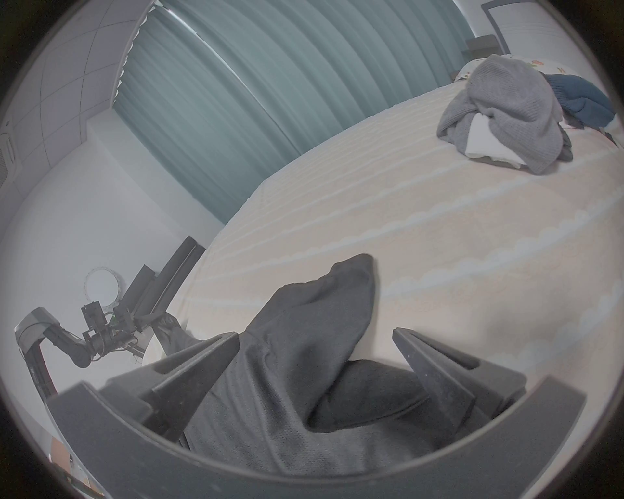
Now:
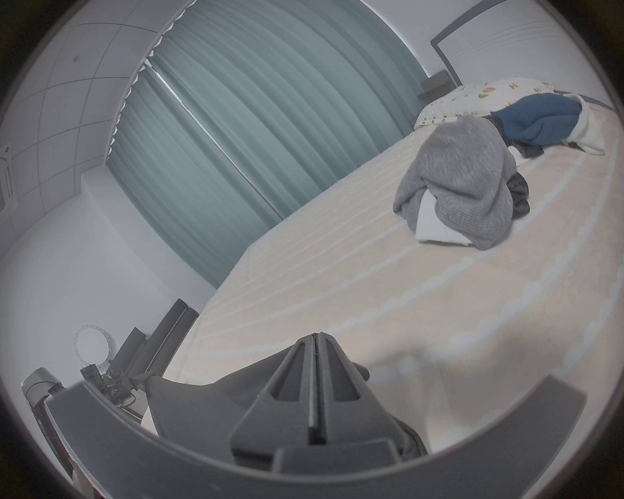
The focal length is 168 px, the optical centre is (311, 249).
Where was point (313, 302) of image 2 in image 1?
[343, 212]
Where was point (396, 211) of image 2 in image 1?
[440, 135]
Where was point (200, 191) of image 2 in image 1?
[213, 123]
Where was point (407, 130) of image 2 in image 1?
[446, 82]
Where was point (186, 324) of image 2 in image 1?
[195, 259]
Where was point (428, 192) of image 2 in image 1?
[479, 114]
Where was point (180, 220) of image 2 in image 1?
[192, 156]
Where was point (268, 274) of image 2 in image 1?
[286, 198]
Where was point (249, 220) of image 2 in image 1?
[265, 155]
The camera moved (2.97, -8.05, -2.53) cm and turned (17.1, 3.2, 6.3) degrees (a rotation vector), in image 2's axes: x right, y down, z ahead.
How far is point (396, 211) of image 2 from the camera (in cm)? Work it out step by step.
Match in image 1: (440, 135)
Lens distortion: too large to triangulate
Estimated depth ≈ 31.5 cm
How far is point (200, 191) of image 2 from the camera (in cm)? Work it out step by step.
Match in image 1: (213, 123)
Lens distortion: too large to triangulate
Estimated depth ≈ 144.7 cm
